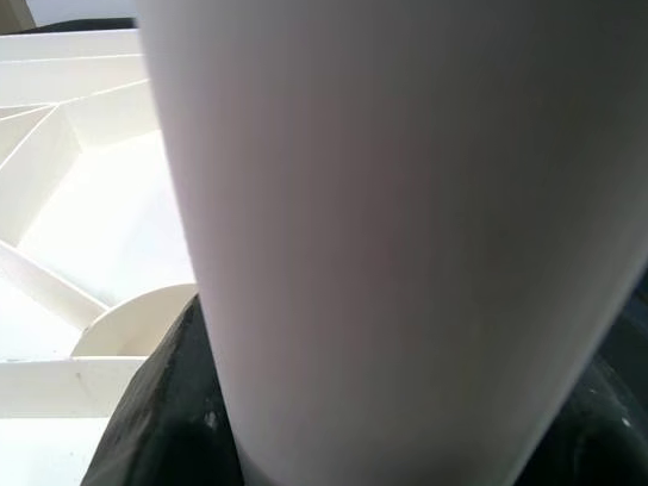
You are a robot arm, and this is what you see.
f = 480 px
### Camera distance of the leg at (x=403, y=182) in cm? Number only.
4.4

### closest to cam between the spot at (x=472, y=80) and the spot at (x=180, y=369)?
spot at (x=472, y=80)

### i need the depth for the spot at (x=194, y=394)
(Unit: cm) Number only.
6.1

